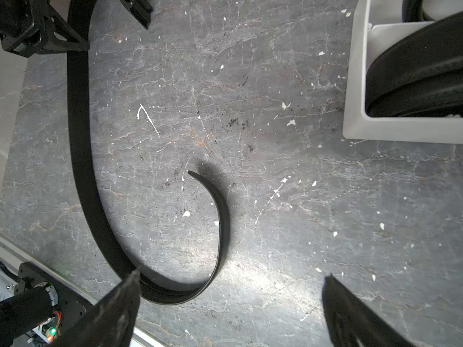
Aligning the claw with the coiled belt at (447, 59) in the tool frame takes 13.4cm right and 9.3cm up.
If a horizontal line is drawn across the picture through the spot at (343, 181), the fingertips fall below it.
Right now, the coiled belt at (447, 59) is 18.2cm from the gripper tips.
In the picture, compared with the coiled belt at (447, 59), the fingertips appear lower.
